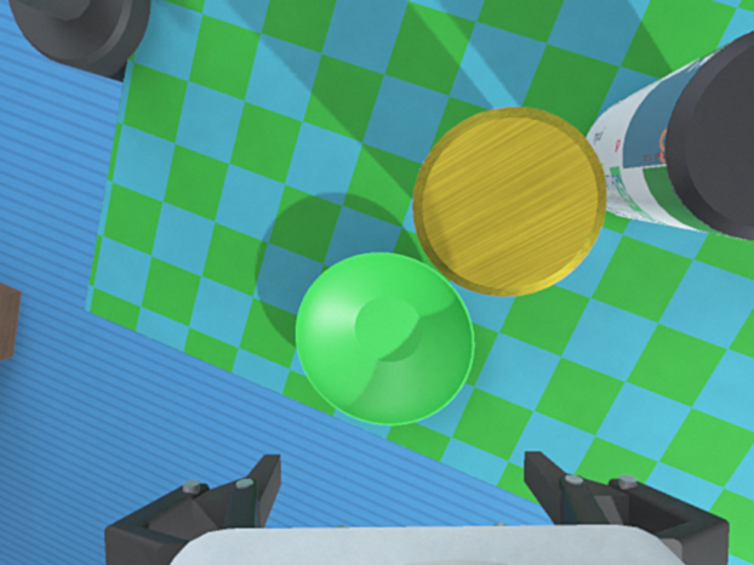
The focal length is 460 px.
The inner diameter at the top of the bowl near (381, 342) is 107 millimeters.
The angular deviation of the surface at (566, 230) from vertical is 90°.
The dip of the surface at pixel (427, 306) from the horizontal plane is 31°.
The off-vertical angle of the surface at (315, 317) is 48°.
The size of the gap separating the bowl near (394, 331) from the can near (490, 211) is 16 millimeters.
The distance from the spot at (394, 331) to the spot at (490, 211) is 155 millimeters.
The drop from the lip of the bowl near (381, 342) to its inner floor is 26 millimeters.
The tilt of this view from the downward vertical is 15°.
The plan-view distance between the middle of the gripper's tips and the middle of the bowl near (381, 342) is 28 millimeters.
